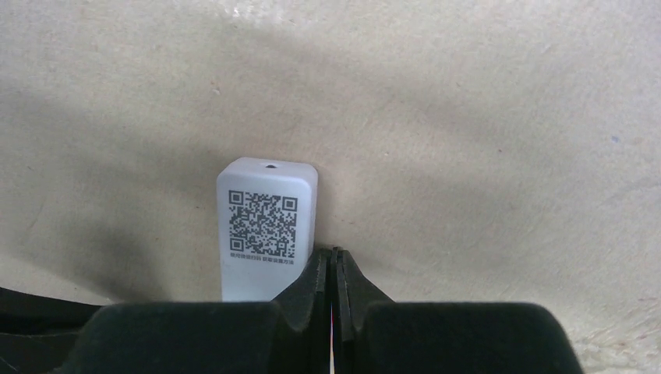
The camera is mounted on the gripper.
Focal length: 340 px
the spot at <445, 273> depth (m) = 0.15
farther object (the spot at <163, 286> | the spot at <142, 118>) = spot at <163, 286>
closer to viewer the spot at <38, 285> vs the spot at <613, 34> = spot at <613, 34>
